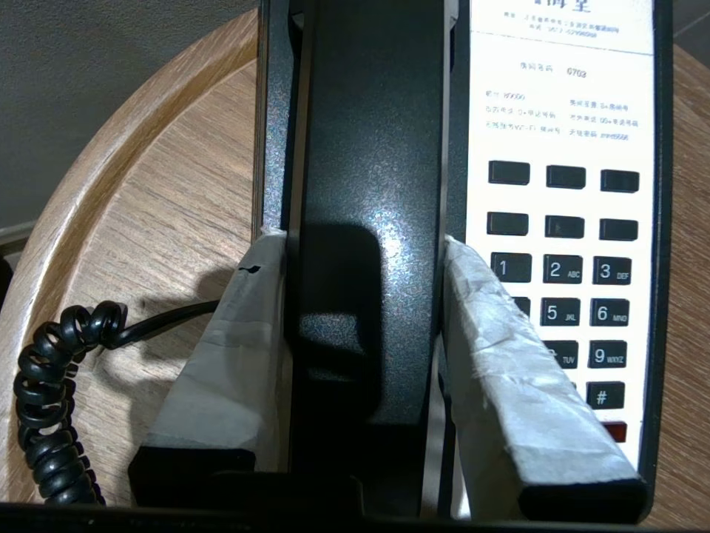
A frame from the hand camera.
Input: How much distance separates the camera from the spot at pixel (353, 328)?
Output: about 3.8 inches
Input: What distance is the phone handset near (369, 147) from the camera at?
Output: about 3.9 inches
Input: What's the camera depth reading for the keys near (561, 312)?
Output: about 6.9 inches
